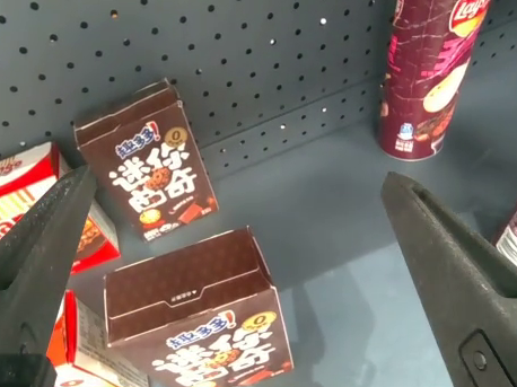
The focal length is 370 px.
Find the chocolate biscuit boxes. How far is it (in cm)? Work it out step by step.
Pixel: (187, 317)
Opposite edges: (115, 350), (277, 295)
Apparent span = sqrt((277 - 115)^2 + (350 - 295)^2) = 171 px
True span ≈ 8.8 cm
Distance = focal length * true span / apparent span = 370 * 8.8 / 171 = 19.0 cm
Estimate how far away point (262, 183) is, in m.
0.425
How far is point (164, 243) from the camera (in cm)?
40.5
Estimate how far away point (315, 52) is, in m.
0.364
